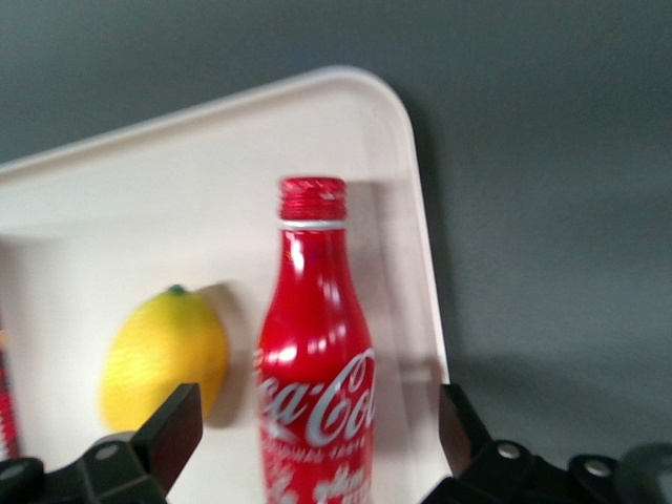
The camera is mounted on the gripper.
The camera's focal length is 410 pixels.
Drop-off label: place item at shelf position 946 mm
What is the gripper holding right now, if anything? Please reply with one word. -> Nothing
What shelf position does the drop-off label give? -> The label gives a shelf position of 946 mm.
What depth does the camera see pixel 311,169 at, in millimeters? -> 216 mm
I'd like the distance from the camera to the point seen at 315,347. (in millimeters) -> 162 mm
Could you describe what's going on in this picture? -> A red Coca-Cola bottle and a yellow lemon-like fruit lie in a pale tray on a dark grey surface. Black gripper fingers reach in from the bottom of the view, and part of another red item shows at the left edge.
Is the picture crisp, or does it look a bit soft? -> Slightly blurry
